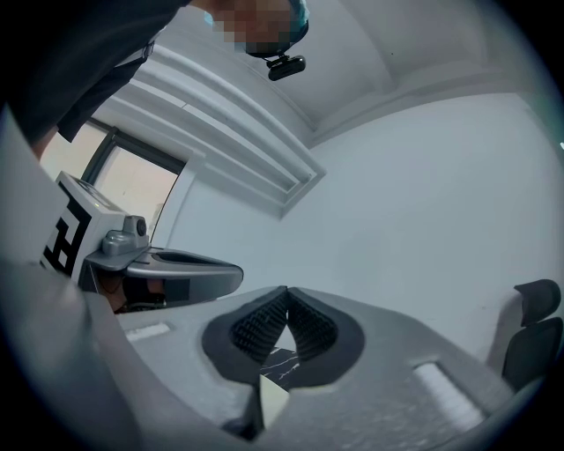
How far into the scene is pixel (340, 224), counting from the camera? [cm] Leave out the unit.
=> 88.6
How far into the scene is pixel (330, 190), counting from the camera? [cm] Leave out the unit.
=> 106.3
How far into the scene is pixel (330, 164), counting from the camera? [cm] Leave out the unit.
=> 117.0
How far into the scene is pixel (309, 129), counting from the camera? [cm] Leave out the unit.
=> 180.3
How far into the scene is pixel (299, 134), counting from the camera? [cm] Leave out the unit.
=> 165.7
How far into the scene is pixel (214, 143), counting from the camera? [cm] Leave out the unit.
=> 97.7
